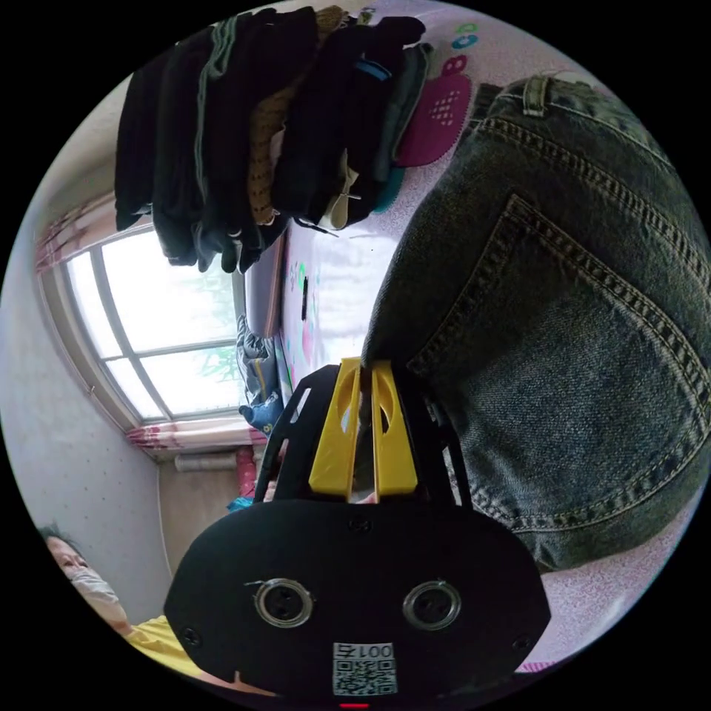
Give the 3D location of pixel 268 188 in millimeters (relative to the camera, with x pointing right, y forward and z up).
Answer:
(-88, 151, 170)

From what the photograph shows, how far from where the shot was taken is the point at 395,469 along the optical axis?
64 mm

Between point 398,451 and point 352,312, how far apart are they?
26.5 centimetres

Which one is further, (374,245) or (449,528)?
(374,245)

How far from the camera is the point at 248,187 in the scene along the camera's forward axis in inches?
5.54

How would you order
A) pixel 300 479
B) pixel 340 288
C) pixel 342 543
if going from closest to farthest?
pixel 342 543
pixel 300 479
pixel 340 288

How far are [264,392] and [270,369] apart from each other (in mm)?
186

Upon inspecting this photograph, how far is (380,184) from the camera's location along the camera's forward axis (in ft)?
0.597

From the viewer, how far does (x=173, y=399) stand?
5.966 feet

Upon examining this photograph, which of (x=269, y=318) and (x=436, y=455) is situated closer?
(x=436, y=455)

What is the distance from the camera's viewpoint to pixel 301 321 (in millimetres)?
663

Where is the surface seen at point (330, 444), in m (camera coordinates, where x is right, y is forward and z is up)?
(-0.010, 0.071, -0.029)

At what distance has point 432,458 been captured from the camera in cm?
6.6

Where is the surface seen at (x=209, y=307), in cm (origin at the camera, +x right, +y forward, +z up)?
(-119.8, 140.2, 44.2)

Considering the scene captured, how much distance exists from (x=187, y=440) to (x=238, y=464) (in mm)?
768

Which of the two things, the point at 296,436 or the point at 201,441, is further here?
the point at 201,441

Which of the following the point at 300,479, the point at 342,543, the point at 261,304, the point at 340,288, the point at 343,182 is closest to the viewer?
the point at 342,543

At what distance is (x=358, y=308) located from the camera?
29.3 cm

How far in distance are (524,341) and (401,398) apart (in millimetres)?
74

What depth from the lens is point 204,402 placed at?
2.095 metres

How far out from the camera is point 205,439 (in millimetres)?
1946

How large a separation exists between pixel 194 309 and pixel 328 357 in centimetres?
159.7

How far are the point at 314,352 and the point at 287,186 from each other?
1.369 ft
